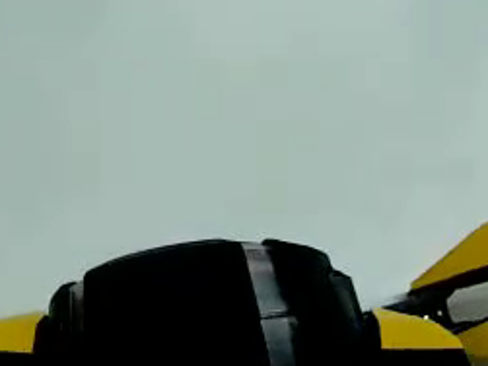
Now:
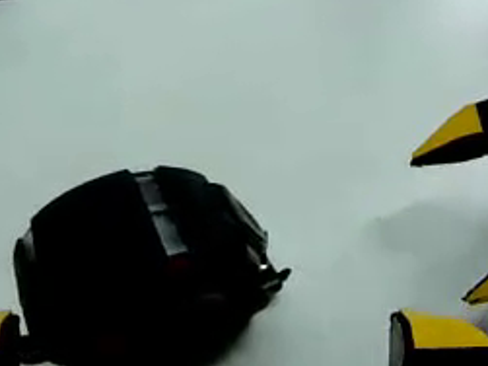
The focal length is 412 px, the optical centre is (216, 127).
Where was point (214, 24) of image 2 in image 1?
[324, 21]
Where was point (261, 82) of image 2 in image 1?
[366, 100]
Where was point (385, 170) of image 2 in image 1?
hidden
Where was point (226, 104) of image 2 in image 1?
[326, 117]
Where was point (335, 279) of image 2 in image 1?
hidden
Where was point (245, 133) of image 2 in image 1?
[342, 156]
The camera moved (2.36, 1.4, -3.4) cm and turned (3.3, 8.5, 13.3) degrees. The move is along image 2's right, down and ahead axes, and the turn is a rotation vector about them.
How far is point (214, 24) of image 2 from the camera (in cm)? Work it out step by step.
Match in image 1: (324, 21)
Lens distortion: too large to triangulate
Estimated depth ≈ 39.8 cm
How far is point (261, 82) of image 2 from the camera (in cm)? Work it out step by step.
Match in image 1: (366, 100)
Lens distortion: too large to triangulate
Estimated depth ≈ 33.0 cm
